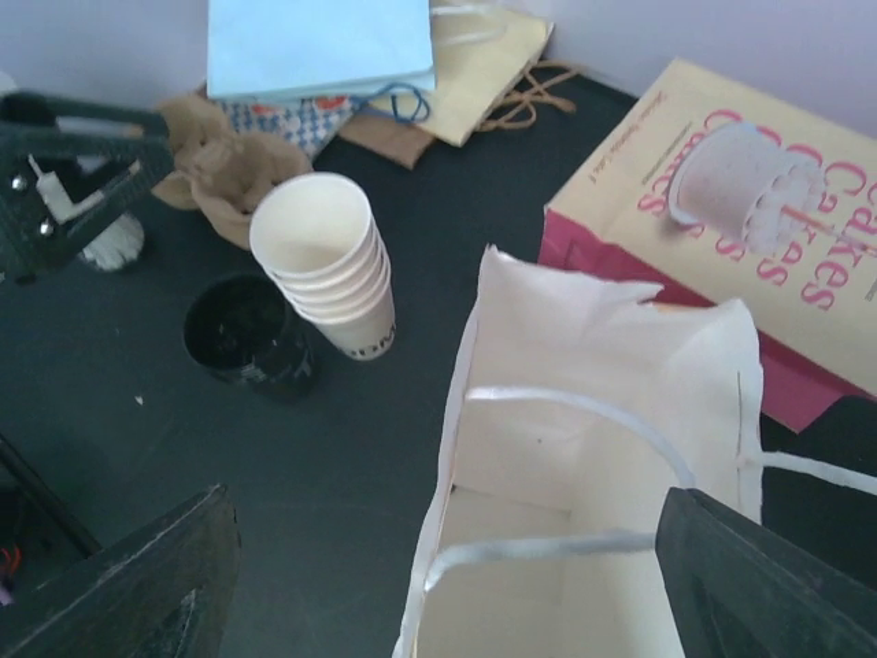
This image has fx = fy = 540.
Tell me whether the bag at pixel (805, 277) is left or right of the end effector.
right
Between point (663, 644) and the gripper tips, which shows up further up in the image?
the gripper tips
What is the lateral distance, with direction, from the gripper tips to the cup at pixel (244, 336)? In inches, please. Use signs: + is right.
-7.1
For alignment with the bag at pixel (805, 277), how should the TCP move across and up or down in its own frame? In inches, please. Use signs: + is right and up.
10.7, -2.6
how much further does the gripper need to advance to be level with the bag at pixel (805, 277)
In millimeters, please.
309
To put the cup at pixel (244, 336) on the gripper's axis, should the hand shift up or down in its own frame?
down
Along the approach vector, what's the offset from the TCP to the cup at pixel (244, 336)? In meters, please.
0.360
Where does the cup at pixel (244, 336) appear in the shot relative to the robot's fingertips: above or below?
above
